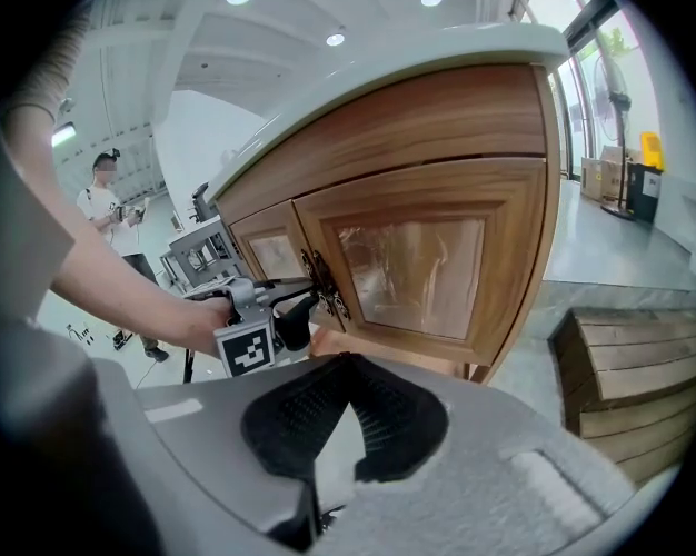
At what distance from the camera does the surface at (446, 144) appear? Spell it out. Answer: Ten centimetres.
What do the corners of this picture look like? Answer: The corners are dark, as is common with a very wide-angle lens.
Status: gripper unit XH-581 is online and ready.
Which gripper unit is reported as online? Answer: The gripper unit reported as online is XH-581.
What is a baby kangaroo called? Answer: A joey.
The surface at (384, 123) closer than 5 centimetres to the lens? Answer: No.
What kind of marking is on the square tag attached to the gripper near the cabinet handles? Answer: It has a black and white blocky pattern, like a printed marker code.
Which of the surface at (216, 297) and the spot @ (321, 284) is at the front, depth-wise? Answer: The surface at (216, 297).
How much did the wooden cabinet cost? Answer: Can't tell from the photo.
Give me the depth of the surface at (242, 207). Spell it out. Answer: Twenty-eight centimetres.
